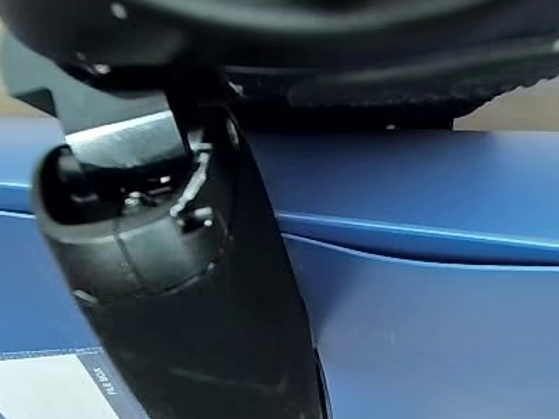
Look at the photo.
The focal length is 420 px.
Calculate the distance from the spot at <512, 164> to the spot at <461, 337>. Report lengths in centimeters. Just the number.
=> 4.4
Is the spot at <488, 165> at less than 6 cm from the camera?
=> no
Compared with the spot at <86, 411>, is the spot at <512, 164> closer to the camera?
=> yes
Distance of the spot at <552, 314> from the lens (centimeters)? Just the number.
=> 9.0
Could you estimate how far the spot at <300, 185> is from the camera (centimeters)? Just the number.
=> 9.0
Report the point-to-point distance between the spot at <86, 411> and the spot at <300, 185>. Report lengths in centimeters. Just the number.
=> 9.9
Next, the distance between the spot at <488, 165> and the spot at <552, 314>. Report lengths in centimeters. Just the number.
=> 3.7
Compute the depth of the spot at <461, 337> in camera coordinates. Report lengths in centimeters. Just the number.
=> 9.8
